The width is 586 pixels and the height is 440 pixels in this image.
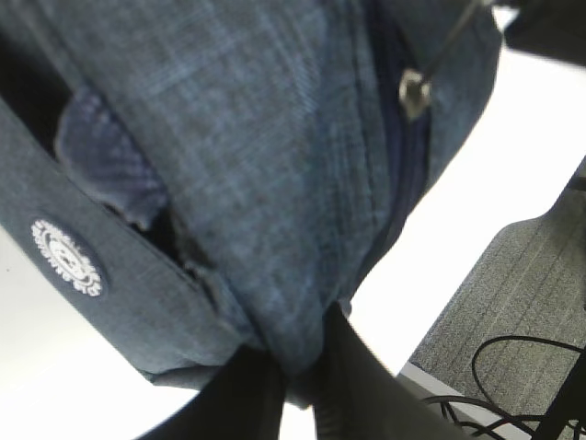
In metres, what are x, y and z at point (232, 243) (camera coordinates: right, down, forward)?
(-0.012, 0.005, 0.089)

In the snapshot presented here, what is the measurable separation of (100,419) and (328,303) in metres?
0.173

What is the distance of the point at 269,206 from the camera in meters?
0.089

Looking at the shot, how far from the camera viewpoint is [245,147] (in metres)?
0.085

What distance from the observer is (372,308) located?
28.0 centimetres

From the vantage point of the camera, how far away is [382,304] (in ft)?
0.926

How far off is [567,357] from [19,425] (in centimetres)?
136.6

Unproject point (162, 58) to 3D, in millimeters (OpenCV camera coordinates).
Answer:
(-23, -28, 79)

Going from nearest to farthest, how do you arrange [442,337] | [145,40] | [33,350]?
[145,40], [33,350], [442,337]

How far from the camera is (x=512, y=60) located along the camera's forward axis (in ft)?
1.187

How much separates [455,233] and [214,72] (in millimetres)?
265

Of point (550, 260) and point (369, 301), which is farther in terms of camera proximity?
point (550, 260)

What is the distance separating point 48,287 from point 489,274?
1.168 m

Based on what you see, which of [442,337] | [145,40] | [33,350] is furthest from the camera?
[442,337]

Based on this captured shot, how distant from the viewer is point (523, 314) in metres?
1.213

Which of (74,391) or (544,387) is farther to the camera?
(544,387)

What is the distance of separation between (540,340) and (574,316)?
15.0 centimetres

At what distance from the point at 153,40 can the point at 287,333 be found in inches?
2.37

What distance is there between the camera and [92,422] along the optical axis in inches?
8.78

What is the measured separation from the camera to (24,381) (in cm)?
21.6

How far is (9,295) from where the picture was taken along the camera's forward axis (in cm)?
22.0

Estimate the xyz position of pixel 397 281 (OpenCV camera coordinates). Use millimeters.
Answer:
(67, 39, 289)

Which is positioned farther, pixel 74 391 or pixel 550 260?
pixel 550 260
